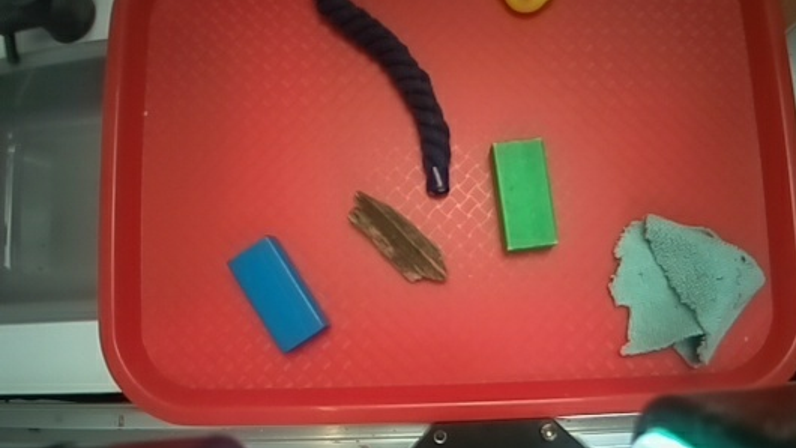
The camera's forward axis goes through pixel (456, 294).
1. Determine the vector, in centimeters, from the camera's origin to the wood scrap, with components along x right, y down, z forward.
(-3.3, -3.2, 28.8)
